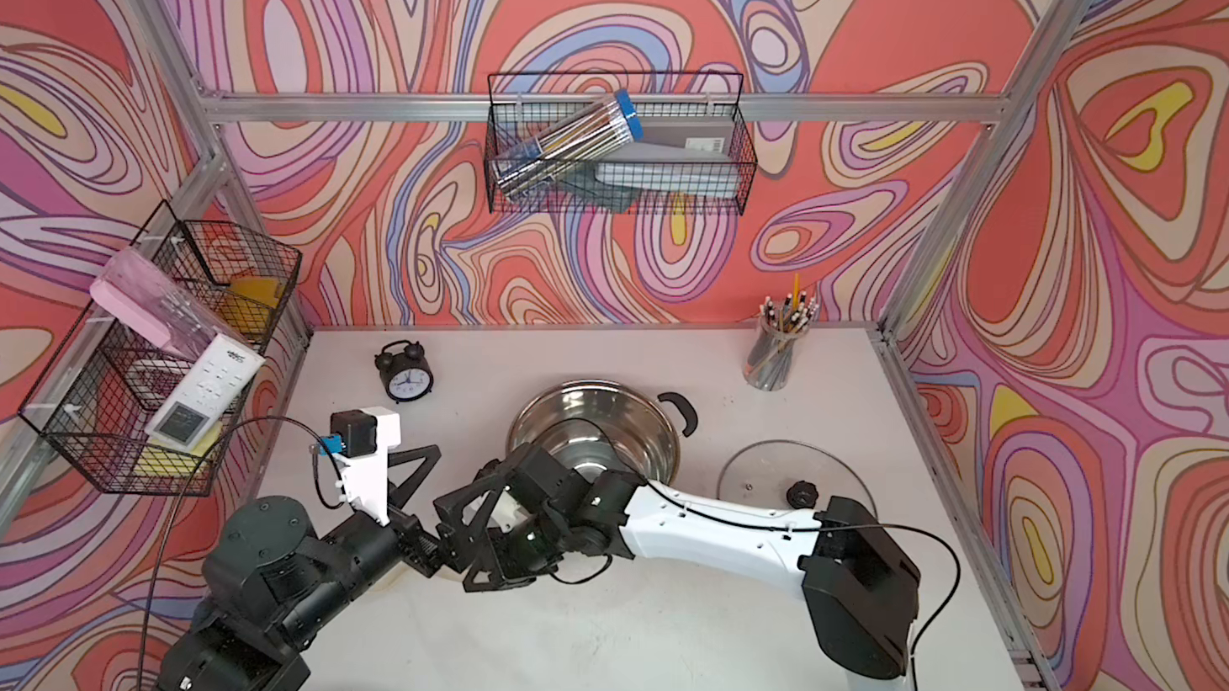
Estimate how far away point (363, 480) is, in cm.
49.2
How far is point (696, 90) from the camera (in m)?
0.922
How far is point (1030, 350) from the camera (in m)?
0.885
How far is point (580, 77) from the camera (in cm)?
90.6
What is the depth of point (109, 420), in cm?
70.6
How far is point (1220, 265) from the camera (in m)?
0.631
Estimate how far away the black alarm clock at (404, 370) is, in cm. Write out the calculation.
True size: about 12.5 cm
Edge pixels: (391, 339), (418, 402)
Size in the image = sqrt((418 - 391)^2 + (402 - 339)^2) = 69 px
Focal length: about 620 px
Depth = focal length * true size / size in the image = 620 * 12.5 / 69 = 112.3 cm
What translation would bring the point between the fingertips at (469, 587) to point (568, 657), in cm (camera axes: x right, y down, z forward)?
12.4, 11.4, 5.8
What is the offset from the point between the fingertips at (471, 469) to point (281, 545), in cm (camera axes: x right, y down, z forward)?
-9.9, 2.7, -17.9
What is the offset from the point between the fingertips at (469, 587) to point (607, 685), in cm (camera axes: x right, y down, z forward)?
17.7, 14.5, 4.5
